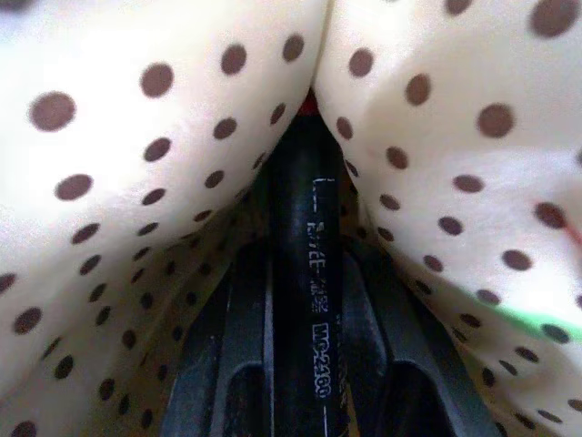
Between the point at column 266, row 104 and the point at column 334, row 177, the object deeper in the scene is the point at column 334, row 177.
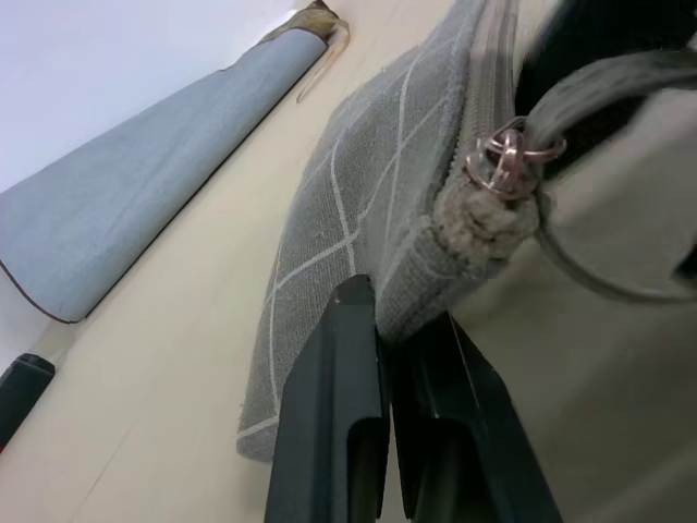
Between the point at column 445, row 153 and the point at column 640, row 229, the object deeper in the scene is the point at column 640, row 229.
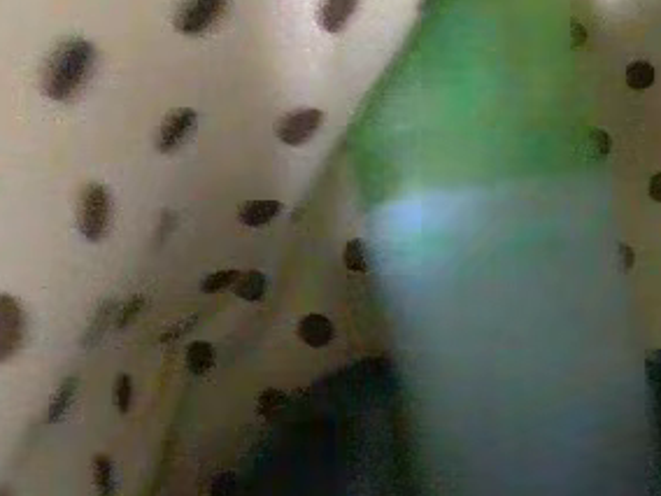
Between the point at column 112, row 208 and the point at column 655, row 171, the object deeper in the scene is the point at column 655, row 171.
